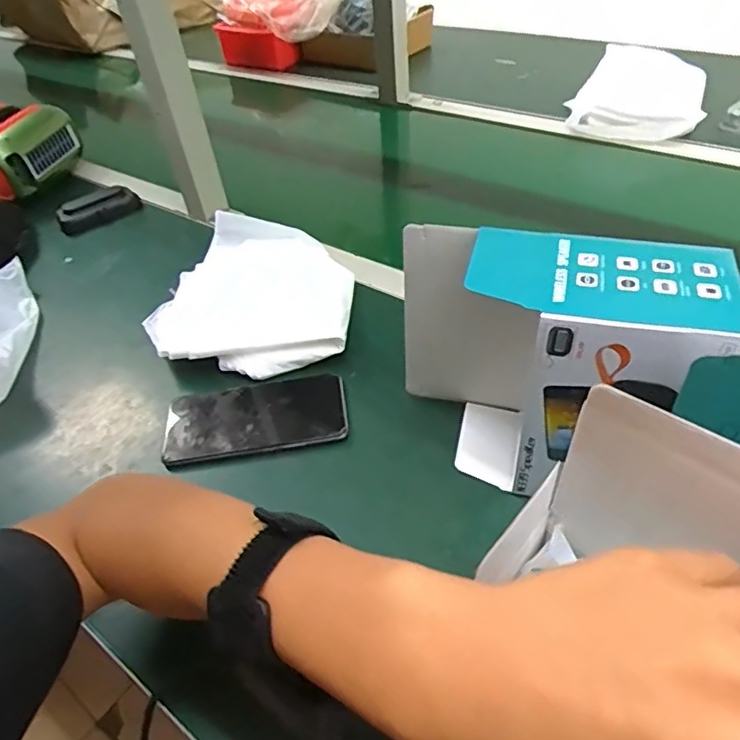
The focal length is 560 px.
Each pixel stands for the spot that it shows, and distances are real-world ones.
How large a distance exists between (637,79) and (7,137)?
97.5 cm

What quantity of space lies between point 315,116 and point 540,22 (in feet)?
3.21

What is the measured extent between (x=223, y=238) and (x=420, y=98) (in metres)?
0.56

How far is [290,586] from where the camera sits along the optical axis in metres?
0.23

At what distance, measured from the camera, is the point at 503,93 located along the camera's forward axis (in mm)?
1091

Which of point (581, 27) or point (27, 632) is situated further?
point (581, 27)

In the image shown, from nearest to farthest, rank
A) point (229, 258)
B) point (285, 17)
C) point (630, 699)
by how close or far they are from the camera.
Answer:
point (630, 699)
point (229, 258)
point (285, 17)

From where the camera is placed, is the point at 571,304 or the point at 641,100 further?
the point at 641,100

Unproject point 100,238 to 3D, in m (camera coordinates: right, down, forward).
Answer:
(-0.372, -0.180, 0.766)

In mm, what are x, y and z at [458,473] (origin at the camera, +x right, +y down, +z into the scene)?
(69, 81, 446)

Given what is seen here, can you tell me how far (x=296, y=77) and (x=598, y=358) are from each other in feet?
3.67

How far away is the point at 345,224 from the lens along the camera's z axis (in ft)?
4.44

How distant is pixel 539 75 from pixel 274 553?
1.09 meters

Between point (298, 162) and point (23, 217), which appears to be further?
point (298, 162)

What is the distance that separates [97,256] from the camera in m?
0.73

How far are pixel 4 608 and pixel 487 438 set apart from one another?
56.2 centimetres

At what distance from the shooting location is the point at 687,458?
0.22 meters

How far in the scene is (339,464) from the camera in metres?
0.47

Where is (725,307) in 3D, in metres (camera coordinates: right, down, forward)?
(0.189, -0.033, 0.302)

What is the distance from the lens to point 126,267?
0.71 metres

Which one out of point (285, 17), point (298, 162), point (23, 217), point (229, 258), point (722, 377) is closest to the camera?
point (722, 377)

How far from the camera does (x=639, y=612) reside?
7.00 inches

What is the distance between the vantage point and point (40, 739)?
3.424 ft
